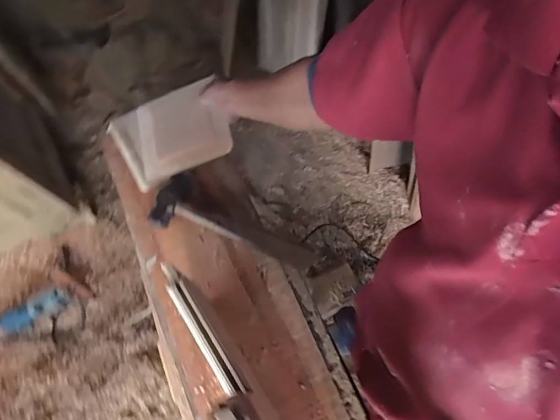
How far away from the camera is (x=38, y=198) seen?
44.95 inches

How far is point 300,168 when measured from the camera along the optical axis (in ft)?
4.939

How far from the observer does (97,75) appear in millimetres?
1698

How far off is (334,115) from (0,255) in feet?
4.186

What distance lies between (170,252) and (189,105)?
29.1 cm

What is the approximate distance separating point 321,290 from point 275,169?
0.485 meters

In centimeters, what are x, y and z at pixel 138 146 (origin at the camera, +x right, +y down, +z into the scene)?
(-28.2, -12.7, 81.6)

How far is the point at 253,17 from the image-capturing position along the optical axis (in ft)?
4.985

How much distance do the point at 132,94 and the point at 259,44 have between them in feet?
1.917

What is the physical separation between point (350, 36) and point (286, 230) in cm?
108.6

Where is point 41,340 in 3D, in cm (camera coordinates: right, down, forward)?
(-71.0, 38.9, 121.7)

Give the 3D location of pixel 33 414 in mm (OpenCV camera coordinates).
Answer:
(-653, 542, 1086)

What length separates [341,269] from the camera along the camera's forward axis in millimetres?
1281

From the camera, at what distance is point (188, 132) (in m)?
0.760

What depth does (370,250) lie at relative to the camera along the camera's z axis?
1429mm

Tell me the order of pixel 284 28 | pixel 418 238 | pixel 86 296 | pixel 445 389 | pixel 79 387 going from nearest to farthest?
pixel 445 389 → pixel 418 238 → pixel 79 387 → pixel 86 296 → pixel 284 28

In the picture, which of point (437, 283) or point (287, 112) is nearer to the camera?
point (437, 283)

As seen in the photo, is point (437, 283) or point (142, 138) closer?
point (437, 283)

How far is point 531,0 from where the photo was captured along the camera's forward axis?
0.597ft

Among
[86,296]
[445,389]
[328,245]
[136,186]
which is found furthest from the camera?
[328,245]

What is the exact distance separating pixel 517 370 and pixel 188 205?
0.582m

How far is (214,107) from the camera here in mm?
731

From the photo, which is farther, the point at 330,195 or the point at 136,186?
the point at 330,195
